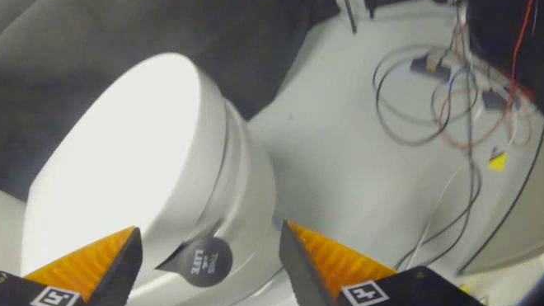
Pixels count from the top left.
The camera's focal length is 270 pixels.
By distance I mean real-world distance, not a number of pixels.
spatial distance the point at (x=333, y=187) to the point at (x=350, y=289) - 45.7 cm
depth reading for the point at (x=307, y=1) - 77.1 cm
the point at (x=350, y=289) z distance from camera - 8.5 cm
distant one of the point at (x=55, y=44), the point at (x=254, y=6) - The point at (x=254, y=6)
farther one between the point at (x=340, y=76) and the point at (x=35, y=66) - The point at (x=340, y=76)
